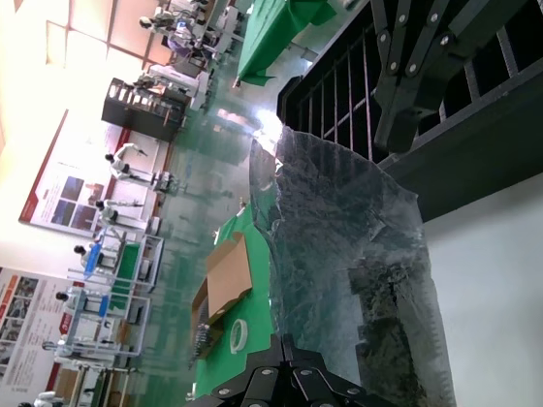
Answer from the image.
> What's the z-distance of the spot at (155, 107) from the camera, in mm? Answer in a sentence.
Measured from the camera, the spot at (155, 107) is 7808 mm away.
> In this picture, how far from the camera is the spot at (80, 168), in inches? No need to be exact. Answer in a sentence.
Relative to the camera, the spot at (80, 168) sits at a depth of 300 in.
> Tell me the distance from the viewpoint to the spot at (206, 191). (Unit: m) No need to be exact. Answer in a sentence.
The camera sees the spot at (206, 191) at a depth of 5.02 m.
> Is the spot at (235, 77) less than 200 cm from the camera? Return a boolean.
False
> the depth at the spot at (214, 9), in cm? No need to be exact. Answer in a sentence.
In camera coordinates, the spot at (214, 9) has a depth of 427 cm.
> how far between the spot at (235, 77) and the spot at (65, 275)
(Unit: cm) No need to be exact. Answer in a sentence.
Measured in 3D, the distance from the spot at (235, 77) to the spot at (65, 275) is 468 cm.
